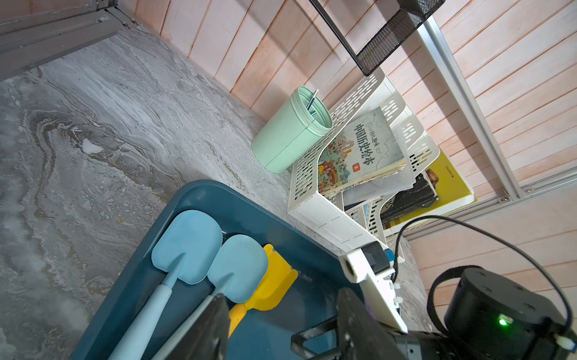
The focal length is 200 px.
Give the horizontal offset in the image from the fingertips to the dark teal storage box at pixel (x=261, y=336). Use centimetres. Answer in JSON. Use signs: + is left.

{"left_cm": 3.0}

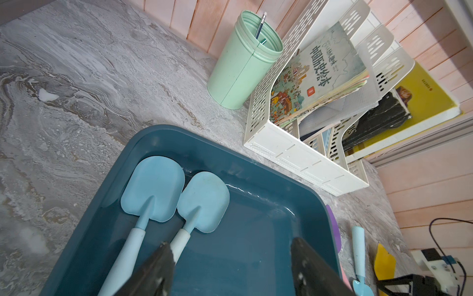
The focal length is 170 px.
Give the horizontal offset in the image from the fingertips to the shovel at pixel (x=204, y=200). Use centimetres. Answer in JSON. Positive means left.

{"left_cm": 4.4}

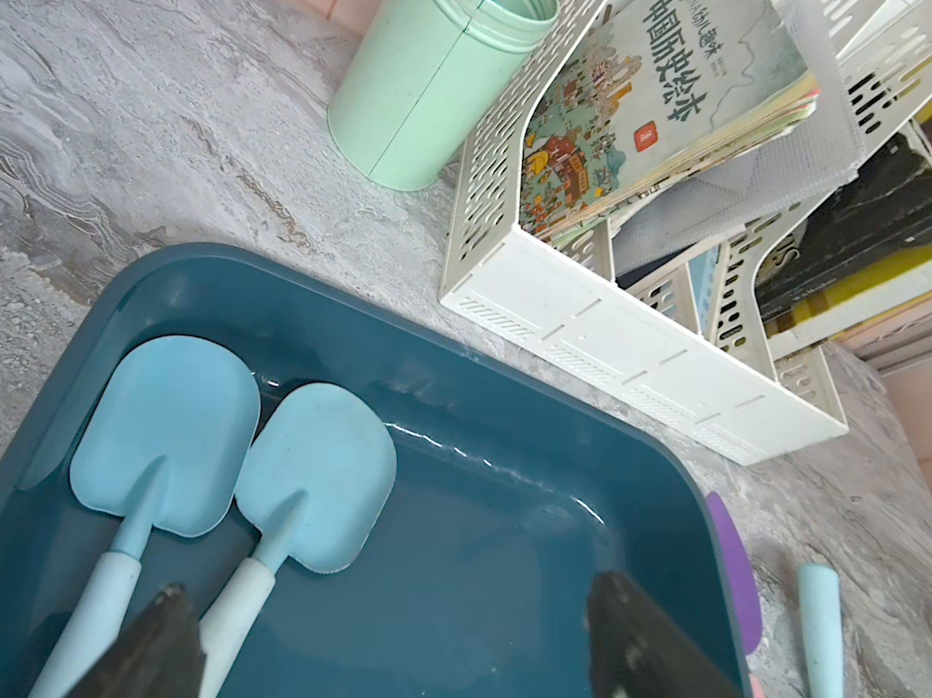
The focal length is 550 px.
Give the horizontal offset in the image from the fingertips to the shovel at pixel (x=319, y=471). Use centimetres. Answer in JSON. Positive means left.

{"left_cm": 3.9}

